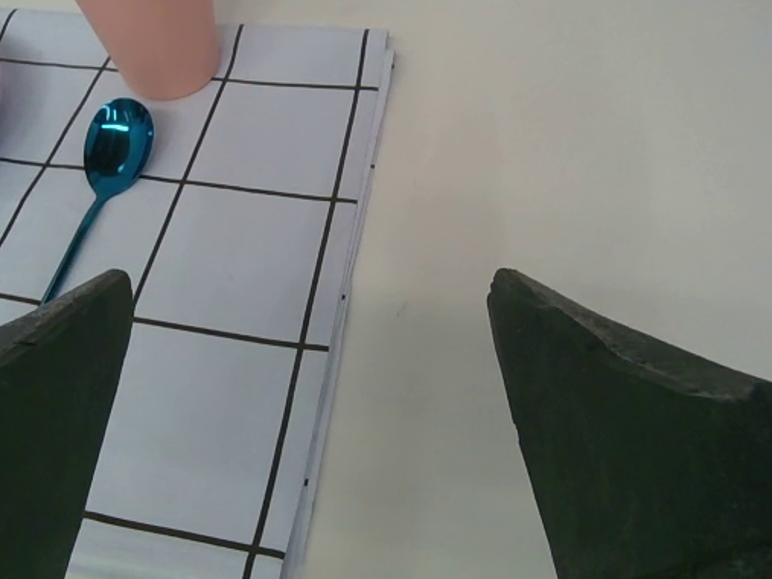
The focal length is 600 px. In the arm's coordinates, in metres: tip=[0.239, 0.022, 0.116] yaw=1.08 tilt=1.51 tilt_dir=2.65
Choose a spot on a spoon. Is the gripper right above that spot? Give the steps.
Spoon: at (121, 128)
Spot straight below the gripper: (335, 418)
Offset right in the image: about -0.109 m
Offset up in the image: about 0.147 m
Image right, in the arm's axes = (cos(yaw), sin(yaw)) = (cos(1.08), sin(1.08)) = (0.471, 0.882)
Image up, in the arm's axes = (-sin(yaw), cos(yaw)) = (-0.882, 0.471)
Move = offset right * image right + offset up * image up = -0.109 * (0.471, 0.882) + 0.147 * (-0.882, 0.471) = (-0.181, -0.027) m
New position = tip + move = (0.239, 0.022) + (-0.181, -0.027) = (0.058, -0.005) m
Distance to move = sqrt((-0.181)^2 + (-0.027)^2) = 0.183 m
Lined up (within 0.02 m)? 0.183 >= 0.02, so no
